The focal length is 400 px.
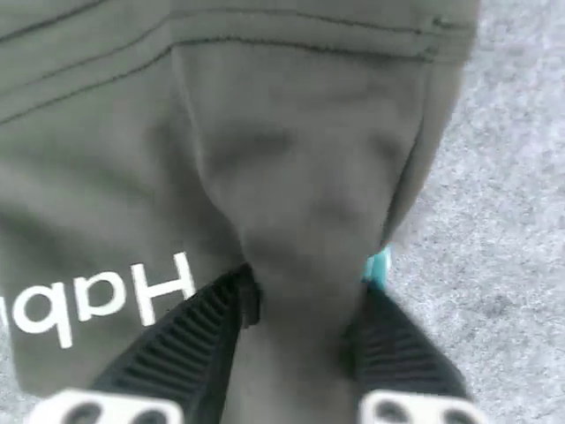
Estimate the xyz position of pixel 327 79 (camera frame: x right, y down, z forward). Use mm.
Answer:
(13, -45, 135)

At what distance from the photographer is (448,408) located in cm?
7.4

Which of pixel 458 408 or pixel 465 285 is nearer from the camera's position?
pixel 458 408

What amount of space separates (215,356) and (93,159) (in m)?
0.099

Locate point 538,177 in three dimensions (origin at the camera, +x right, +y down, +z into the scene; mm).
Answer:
(110, -15, 176)

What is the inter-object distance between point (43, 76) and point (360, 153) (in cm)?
12.0

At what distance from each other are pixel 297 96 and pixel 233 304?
7.2cm

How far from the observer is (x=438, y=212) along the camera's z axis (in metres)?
0.183

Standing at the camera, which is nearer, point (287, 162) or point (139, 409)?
point (139, 409)

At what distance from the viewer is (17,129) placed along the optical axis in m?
0.152

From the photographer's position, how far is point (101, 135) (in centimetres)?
15.0

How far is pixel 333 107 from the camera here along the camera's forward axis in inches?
5.33

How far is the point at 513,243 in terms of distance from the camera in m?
0.187

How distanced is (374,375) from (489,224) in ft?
0.417

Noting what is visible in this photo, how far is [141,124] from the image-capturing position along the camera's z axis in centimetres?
14.9

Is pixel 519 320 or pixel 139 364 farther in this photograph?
pixel 519 320

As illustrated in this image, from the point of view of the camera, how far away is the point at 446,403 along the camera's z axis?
7.6cm

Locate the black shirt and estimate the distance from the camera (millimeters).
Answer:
[266,159], 138 millimeters
